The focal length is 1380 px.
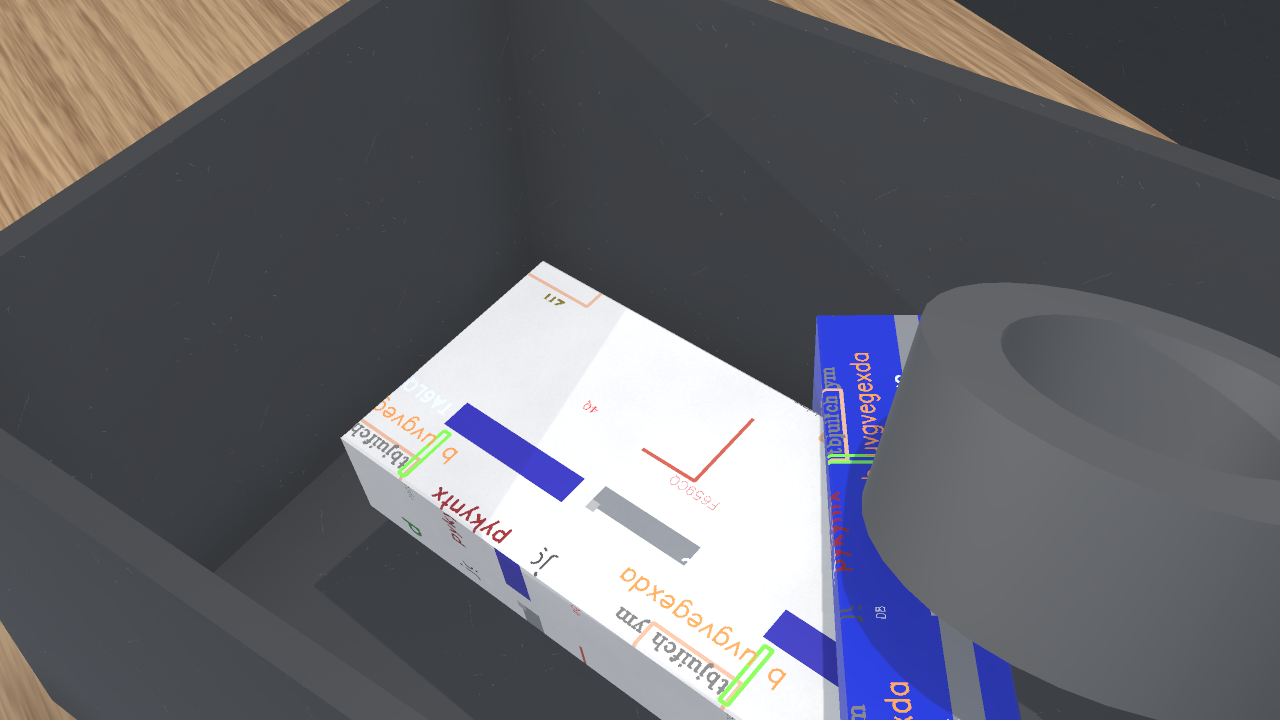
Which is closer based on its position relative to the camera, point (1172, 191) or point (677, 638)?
point (677, 638)

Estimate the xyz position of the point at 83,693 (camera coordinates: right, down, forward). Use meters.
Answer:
(-0.169, 0.101, 0.418)

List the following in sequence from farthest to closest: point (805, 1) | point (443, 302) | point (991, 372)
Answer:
point (805, 1), point (443, 302), point (991, 372)

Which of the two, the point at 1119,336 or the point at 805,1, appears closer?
the point at 1119,336

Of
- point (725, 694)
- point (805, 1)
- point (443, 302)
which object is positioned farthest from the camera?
point (805, 1)

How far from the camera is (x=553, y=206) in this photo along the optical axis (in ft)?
1.823

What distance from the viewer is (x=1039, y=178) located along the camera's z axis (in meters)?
0.406

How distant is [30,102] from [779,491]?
1.636ft

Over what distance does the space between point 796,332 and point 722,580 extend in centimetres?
17.4

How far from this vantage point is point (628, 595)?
359 mm

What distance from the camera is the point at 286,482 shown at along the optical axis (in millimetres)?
506

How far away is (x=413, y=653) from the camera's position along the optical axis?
46.7 cm

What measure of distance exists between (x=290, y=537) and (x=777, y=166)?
0.220 meters

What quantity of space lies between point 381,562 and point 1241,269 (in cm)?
29.9

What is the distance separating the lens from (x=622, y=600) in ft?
1.176

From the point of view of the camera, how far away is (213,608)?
28.3 cm

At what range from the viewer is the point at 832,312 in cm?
49.6

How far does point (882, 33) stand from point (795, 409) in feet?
1.266

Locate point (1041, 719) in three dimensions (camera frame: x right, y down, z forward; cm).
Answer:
(13.0, 11.6, 44.5)

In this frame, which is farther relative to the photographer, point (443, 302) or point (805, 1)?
point (805, 1)

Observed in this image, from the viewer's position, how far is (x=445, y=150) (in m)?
0.502

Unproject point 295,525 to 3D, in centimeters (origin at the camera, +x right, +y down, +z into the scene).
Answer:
(-12.6, 6.1, 50.5)

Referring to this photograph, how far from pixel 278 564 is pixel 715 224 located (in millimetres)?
200
